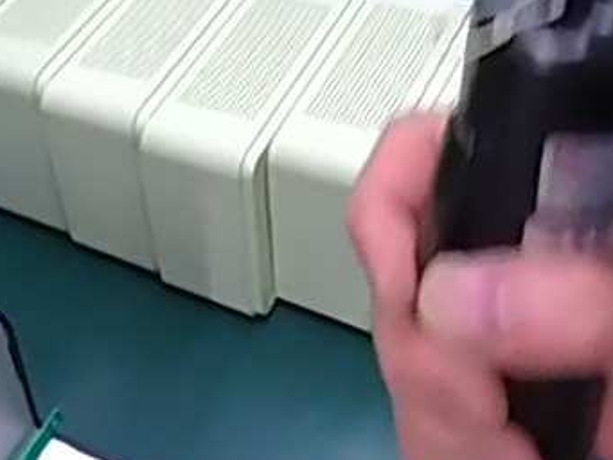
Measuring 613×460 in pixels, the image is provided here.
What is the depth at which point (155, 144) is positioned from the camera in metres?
0.470

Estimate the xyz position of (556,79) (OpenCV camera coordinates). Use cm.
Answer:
(4.4, -2.7, 20.0)

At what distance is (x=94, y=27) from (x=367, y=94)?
133mm

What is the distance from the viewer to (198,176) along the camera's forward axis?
1.541 feet

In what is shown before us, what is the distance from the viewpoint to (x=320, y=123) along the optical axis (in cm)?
47.4

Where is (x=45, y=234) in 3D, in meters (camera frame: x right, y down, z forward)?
(-0.132, 0.002, 0.562)

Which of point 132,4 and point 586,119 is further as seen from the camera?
point 132,4

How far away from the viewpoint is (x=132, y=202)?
50.8 centimetres

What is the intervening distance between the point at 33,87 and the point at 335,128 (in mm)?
136

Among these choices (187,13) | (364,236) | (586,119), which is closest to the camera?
(586,119)

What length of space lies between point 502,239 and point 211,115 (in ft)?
0.874

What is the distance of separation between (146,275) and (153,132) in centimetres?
9.9

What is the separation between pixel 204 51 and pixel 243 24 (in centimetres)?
2.7

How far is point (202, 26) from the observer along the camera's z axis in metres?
0.511

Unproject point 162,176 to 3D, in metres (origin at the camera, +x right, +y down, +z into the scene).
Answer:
(-0.062, -0.023, 0.481)

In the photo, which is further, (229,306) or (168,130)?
(229,306)

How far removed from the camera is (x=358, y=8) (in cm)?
52.6

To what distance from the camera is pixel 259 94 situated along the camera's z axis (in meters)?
0.483

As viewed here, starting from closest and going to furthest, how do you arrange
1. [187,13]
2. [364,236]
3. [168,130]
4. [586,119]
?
[586,119] < [364,236] < [168,130] < [187,13]

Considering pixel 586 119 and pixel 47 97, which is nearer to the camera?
pixel 586 119

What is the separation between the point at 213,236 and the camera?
492 millimetres

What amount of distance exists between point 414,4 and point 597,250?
326 millimetres

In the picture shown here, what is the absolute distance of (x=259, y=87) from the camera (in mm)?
486
